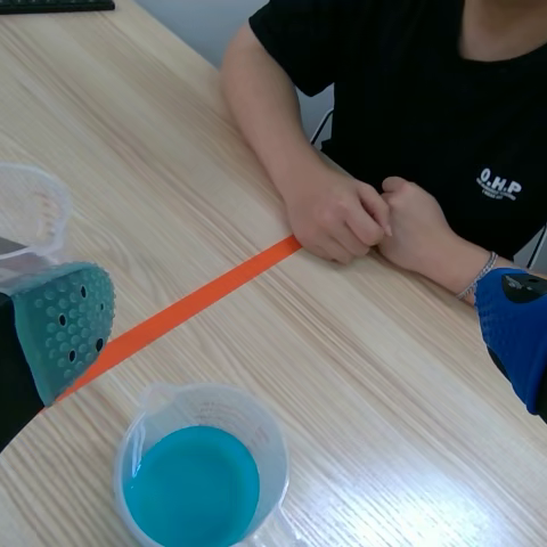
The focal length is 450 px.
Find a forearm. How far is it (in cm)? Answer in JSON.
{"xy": [261, 96], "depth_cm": 54.3}
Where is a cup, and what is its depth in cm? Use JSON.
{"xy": [172, 409], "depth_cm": 26.9}
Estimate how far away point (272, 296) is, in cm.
43.3
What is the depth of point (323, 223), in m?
0.456
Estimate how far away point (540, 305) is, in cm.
9.1
